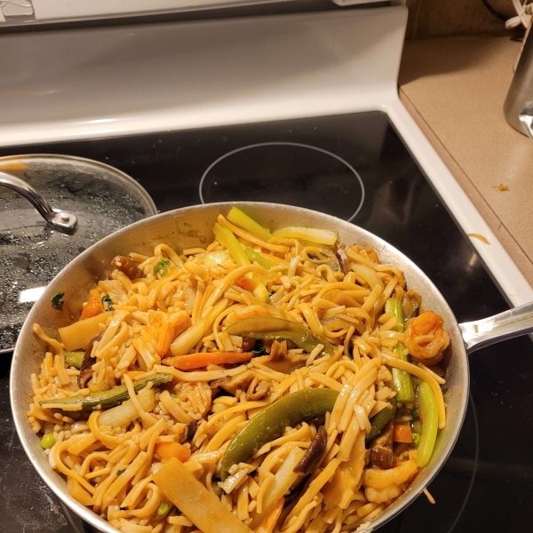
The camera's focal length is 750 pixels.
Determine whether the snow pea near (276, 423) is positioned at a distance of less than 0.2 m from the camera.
No
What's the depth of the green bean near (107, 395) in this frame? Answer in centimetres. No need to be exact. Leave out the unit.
44
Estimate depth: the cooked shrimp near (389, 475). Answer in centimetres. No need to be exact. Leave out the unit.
42
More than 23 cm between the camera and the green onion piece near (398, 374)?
Yes
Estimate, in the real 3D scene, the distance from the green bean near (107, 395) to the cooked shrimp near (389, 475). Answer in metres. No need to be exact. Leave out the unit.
0.17
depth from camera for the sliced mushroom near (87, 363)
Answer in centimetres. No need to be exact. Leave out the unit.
46
